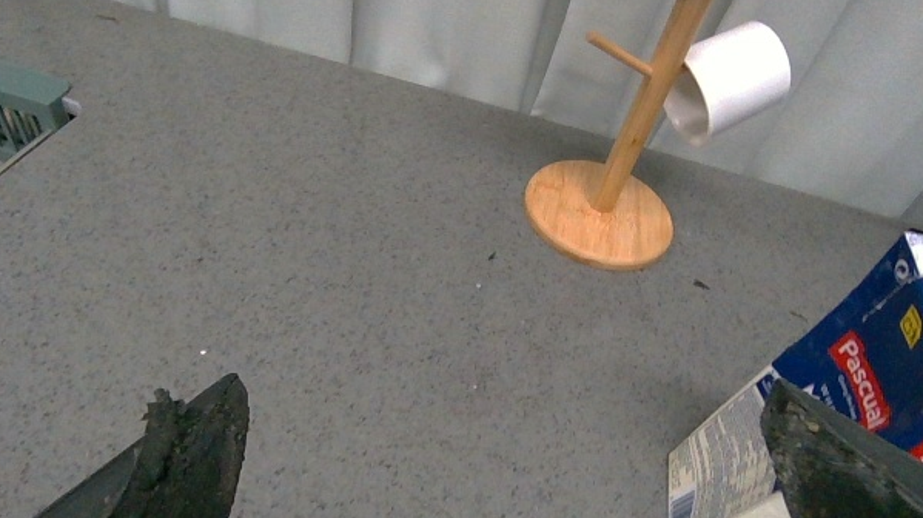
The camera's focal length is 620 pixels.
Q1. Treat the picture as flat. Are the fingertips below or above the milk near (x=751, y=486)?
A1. above

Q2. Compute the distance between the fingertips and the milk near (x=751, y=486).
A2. 24.8 cm

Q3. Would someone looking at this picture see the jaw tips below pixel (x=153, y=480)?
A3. no

